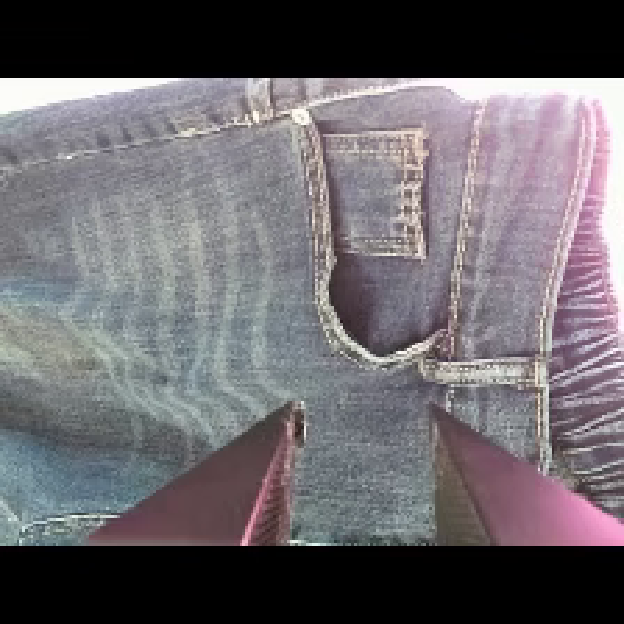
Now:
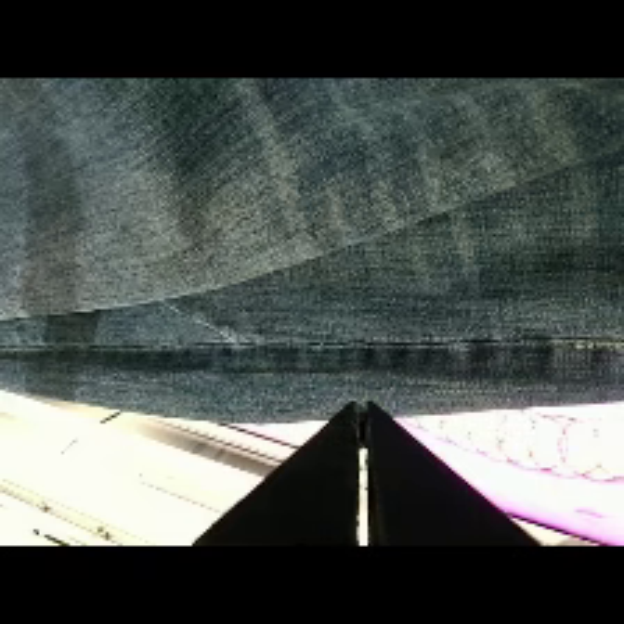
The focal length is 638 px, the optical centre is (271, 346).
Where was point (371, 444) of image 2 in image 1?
on the gripper
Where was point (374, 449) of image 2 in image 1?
on the gripper
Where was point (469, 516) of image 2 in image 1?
on the gripper
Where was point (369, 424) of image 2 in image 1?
on the gripper
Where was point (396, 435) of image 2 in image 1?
on the gripper
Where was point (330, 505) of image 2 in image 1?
on the gripper
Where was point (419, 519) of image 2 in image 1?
on the gripper
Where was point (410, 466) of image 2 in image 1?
on the gripper
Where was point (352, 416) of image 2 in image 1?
on the gripper
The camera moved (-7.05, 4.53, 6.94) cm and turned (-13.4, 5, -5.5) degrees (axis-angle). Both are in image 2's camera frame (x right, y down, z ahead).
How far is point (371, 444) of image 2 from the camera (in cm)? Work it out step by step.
Match in image 1: it moves with the camera, so can't triangulate
Estimated depth ≈ 14.0 cm
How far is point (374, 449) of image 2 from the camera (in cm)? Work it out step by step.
Match in image 1: it moves with the camera, so can't triangulate
Estimated depth ≈ 13.7 cm
